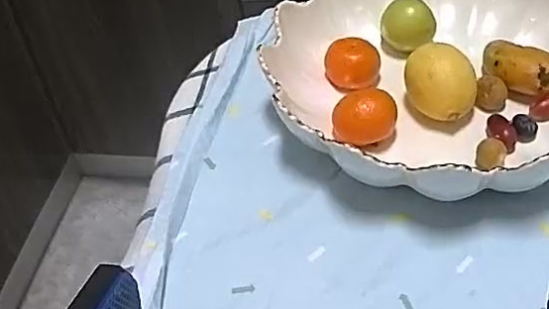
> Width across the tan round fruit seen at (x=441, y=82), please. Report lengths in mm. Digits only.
53
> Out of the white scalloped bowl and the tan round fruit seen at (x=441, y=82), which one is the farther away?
white scalloped bowl
